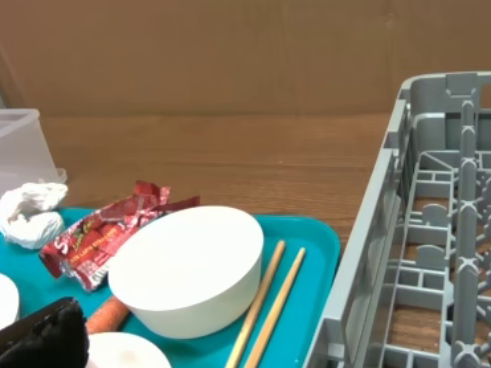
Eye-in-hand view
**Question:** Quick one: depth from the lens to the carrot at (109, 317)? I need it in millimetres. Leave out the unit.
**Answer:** 323

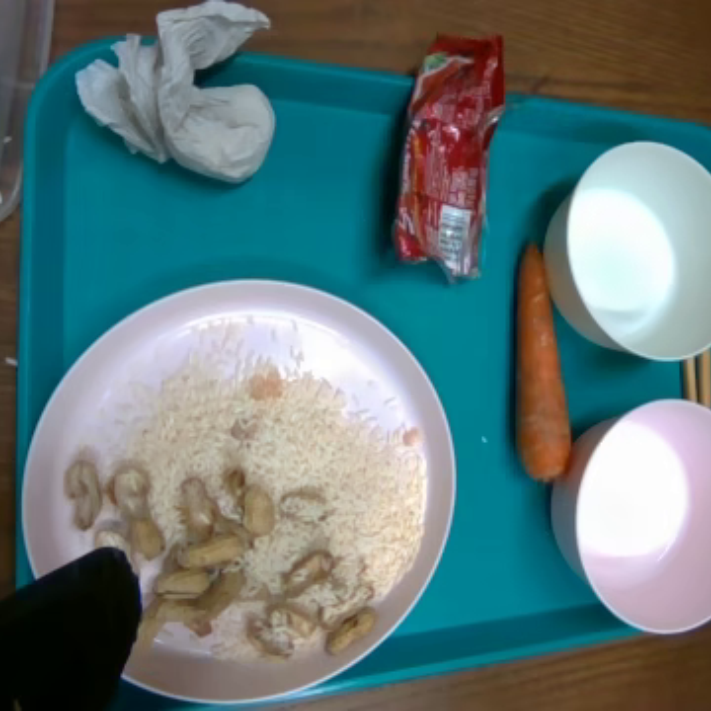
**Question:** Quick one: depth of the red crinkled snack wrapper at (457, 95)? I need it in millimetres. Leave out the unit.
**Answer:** 337

